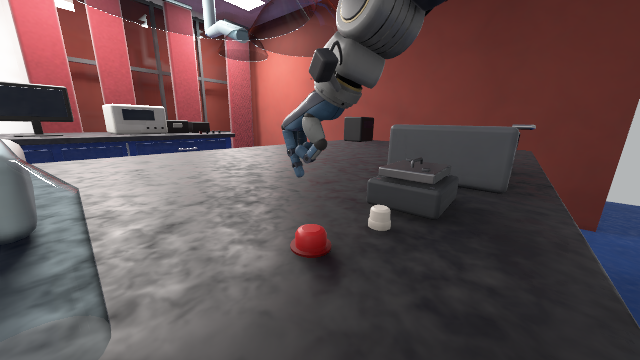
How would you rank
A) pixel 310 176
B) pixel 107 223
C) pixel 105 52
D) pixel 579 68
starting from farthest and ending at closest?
pixel 105 52 → pixel 579 68 → pixel 310 176 → pixel 107 223

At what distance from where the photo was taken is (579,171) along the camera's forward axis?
257.1 centimetres

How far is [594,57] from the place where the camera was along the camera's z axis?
2369mm

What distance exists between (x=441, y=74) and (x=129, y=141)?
13.222 ft

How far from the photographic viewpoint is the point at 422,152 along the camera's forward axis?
0.82 m

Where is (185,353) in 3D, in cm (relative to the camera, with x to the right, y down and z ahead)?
(-11.9, 15.4, 20.8)

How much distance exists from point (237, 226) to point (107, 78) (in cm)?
463.5

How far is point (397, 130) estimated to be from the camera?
33.97 inches

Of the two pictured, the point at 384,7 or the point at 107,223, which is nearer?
the point at 384,7

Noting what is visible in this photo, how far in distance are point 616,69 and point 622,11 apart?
52.0 cm

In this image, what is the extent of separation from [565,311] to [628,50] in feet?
11.79

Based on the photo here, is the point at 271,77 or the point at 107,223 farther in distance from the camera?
the point at 271,77

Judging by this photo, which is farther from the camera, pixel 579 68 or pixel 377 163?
pixel 579 68

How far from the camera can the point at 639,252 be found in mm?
2168

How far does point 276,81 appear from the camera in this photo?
17.413 feet

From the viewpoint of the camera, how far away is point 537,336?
0.760ft

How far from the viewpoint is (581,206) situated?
2608 mm

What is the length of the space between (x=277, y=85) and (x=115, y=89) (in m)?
2.87

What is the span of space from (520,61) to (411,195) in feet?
11.07

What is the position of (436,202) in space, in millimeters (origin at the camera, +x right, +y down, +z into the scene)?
(241, 47, 484)

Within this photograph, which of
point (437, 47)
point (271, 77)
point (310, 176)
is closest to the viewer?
point (310, 176)

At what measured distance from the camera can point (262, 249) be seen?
0.38 metres

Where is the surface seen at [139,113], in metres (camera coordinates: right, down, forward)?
(-2.211, -0.815, 2.863)
